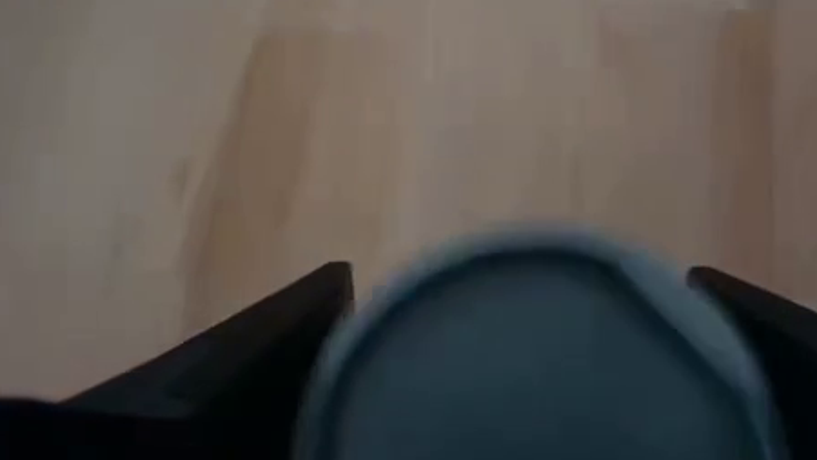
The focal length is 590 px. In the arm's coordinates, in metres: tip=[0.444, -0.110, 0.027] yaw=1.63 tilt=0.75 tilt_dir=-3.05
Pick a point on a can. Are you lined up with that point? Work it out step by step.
Can: pixel (540, 373)
Spot straight below the gripper: (531, 298)
Gap right in the picture: about -0.001 m
Gap up in the picture: about -0.016 m
Picture right, in the arm's axes = (cos(yaw), sin(yaw)) = (cos(1.63), sin(1.63)) = (-0.059, 0.998)
Picture up, in the arm's axes = (-sin(yaw), cos(yaw)) = (-0.998, -0.059)
Move = gap right * picture right + gap up * picture up = -0.001 * (-0.059, 0.998) + (-0.016) * (-0.998, -0.059) = (0.016, 0.000) m
Goal = tip + move = (0.444, -0.110) + (0.016, 0.000) = (0.460, -0.110) m
Distance to move = sqrt(0.016^2 + 0.000^2) = 0.016 m
Lined up (within 0.02 m)? 0.016 < 0.02, so yes
